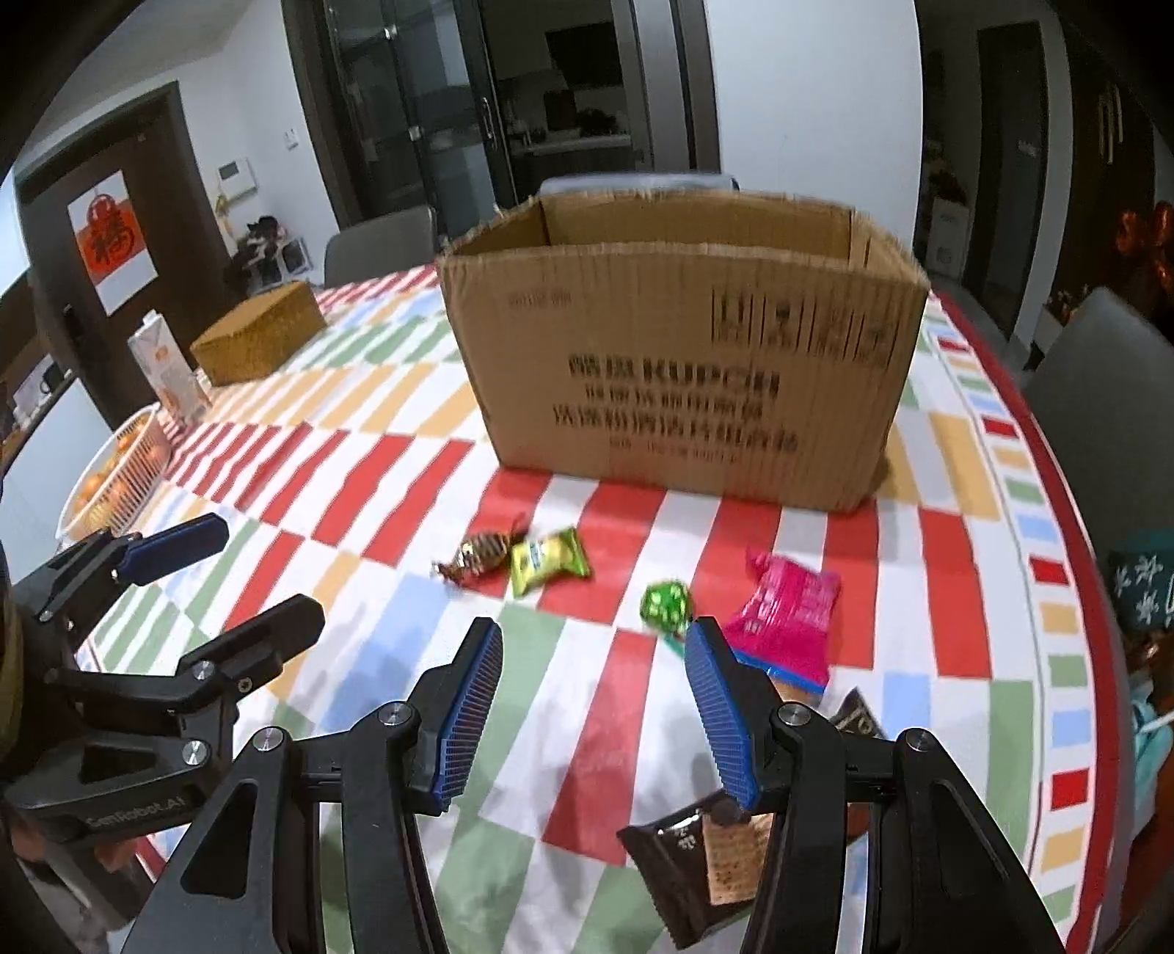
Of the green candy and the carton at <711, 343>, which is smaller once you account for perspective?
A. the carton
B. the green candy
B. the green candy
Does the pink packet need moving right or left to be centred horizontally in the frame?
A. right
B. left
B. left
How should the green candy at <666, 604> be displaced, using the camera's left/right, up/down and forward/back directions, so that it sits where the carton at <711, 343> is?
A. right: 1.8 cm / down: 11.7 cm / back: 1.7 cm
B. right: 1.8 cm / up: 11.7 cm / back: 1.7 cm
B. right: 1.8 cm / up: 11.7 cm / back: 1.7 cm
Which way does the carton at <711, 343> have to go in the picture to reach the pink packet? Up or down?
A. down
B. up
A. down
